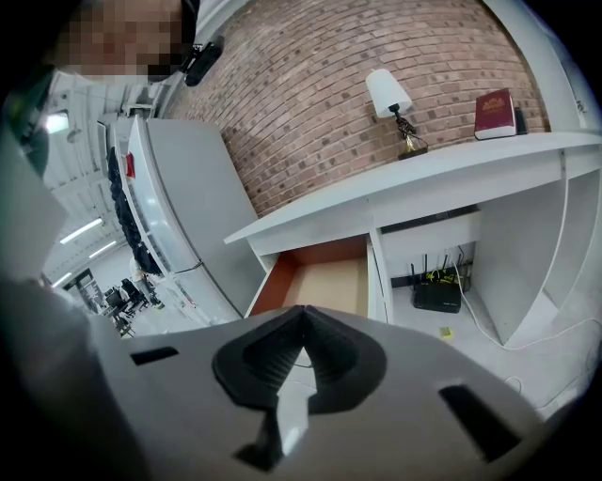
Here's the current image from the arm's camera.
- distance camera the brick wall at column 309, row 103
Round it. Use a full sentence.
- From the viewpoint of this photo, the brick wall at column 309, row 103 is 58 centimetres away.
- Point column 326, row 104 closer than point column 252, row 227?
- No
- How big is the depth gap between point column 308, row 138 and point column 424, row 243? Round it. Use a full sentence.
- The depth of point column 308, row 138 exceeds that of point column 424, row 243 by 10 centimetres.
- Quick one: depth of point column 413, row 255? Round it. Use a full sentence.
- From the viewpoint of this photo, point column 413, row 255 is 62 centimetres away.
- Estimate the camera's range to point column 203, row 185. Round it. Use a full sentence.
- Along the camera's viewing axis, point column 203, row 185 is 63 centimetres out.
- How far into the scene is point column 206, row 287, counting from the camera? Round it. Use a full sentence.
- Along the camera's viewing axis, point column 206, row 287 is 58 centimetres out.
